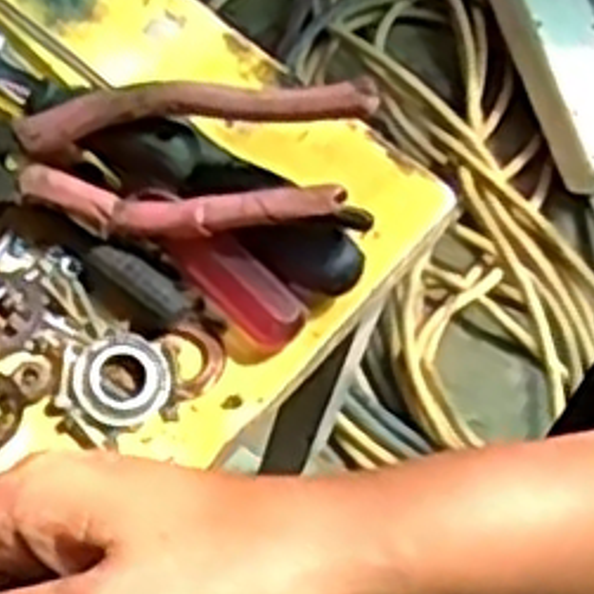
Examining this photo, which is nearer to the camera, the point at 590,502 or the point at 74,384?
the point at 590,502

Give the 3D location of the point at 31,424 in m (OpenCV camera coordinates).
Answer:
(-0.092, 0.044, 0.459)

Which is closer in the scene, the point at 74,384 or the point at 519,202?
the point at 74,384

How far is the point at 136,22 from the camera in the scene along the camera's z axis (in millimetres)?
549

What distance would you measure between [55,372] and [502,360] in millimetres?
585

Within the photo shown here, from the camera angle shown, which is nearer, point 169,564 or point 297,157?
point 169,564

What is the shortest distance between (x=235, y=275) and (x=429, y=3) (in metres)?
0.708

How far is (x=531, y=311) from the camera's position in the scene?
3.281ft

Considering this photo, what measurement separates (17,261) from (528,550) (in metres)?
0.230

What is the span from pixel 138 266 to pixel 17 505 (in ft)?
0.514

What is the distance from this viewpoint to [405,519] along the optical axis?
0.337m

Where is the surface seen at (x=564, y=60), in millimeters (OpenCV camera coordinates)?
(198, -175, 1058)

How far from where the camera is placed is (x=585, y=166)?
1.046 metres

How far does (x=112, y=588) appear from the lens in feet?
1.017

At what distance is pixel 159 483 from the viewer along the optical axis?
1.104 ft

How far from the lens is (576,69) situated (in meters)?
1.060

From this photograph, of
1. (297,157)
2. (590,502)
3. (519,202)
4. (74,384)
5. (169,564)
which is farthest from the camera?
(519,202)

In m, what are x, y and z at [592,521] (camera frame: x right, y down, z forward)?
(0.075, 0.057, 0.345)

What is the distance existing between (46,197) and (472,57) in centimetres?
69.2

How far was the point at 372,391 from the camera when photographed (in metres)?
0.960

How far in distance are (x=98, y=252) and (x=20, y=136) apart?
49 mm

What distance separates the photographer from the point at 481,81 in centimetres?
109.1

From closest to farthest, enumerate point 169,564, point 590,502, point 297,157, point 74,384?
1. point 169,564
2. point 590,502
3. point 74,384
4. point 297,157
